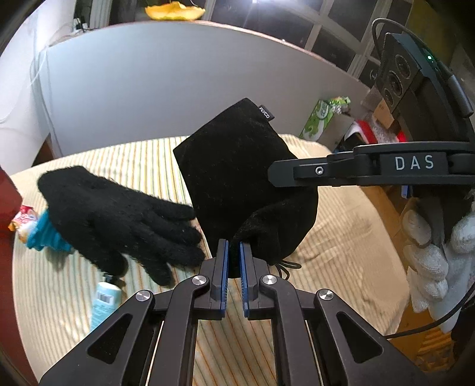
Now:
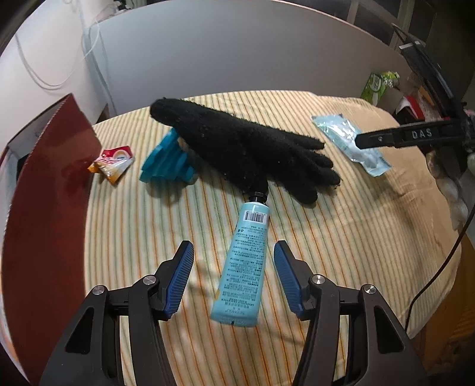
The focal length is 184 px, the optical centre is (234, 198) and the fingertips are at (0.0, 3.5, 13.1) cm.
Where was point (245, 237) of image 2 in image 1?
[98, 312]
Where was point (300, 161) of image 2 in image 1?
[146, 245]
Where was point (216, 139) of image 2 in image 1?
[69, 226]
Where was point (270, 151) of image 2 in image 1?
[114, 235]
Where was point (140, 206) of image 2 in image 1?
[41, 267]
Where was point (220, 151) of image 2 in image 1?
[74, 237]
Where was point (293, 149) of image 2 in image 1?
[137, 232]
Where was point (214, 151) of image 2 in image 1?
[70, 236]
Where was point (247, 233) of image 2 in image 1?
[99, 310]
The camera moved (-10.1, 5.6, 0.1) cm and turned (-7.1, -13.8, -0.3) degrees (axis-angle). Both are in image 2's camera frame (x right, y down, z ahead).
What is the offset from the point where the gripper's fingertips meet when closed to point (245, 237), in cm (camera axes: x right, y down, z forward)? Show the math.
Same point in image 1: (98, 312)
Lens distortion: too large to triangulate
Depth ≈ 14.1 cm
Right of the camera = (x - centre x) · depth / focal length = (245 - 234) · 14.1 / 184 = 0.8 cm
Down from the camera = (y - centre y) · depth / focal length = (237 - 198) · 14.1 / 184 = 3.0 cm
Offset = (right, down, depth) - fingertips = (0.8, 3.0, 14.1) - (0.0, 3.5, 13.1) = (0.8, -0.5, 1.0) cm
Would closing now pinch that exact spot? maybe
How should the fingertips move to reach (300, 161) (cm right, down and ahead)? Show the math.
Same point in image 1: (146, 245)
Lens distortion: too large to triangulate
Depth ≈ 15.9 cm
Right of the camera ≈ 6.1 cm
Down from the camera ≈ -3.3 cm
Offset = (right, down, depth) - fingertips = (6.1, -3.3, 15.9) - (0.0, 3.5, 13.1) = (6.1, -6.8, 2.8) cm
Would closing now pinch that exact spot? no
